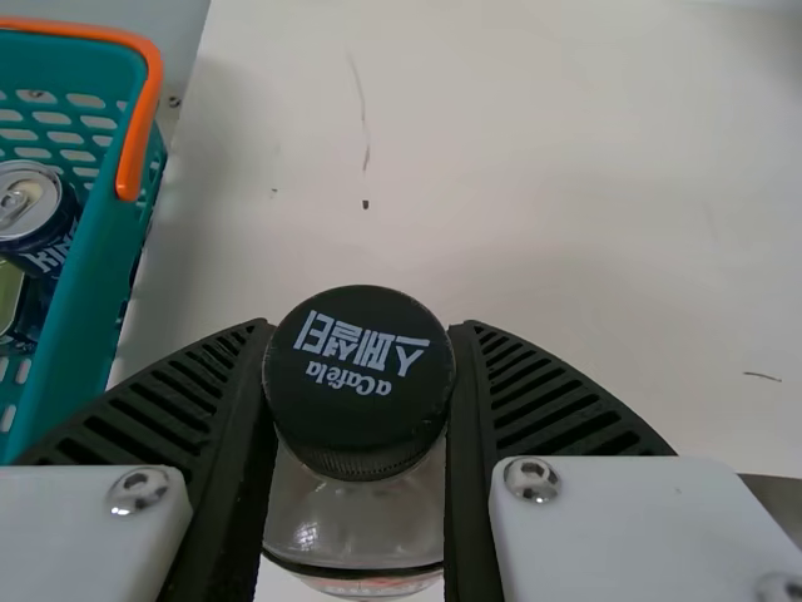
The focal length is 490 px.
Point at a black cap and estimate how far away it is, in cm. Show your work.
Position in the image: (357, 370)
Opposite edges: (359, 286), (359, 479)
Size in pixels = 479 - 286 = 193 px
Actual size ≈ 4.2 cm
Depth = focal length · actual size / size in pixels = 490 · 4.2 / 193 = 10.7 cm
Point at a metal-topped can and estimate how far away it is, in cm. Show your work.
Position in the image: (40, 210)
Opposite edges: (40, 164), (40, 277)
Size in pixels = 277 - 164 = 113 px
Actual size ≈ 6.8 cm
Depth = focal length · actual size / size in pixels = 490 · 6.8 / 113 = 29.5 cm
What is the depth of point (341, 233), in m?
0.299
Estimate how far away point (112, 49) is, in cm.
28.3
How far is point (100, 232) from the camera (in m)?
0.223
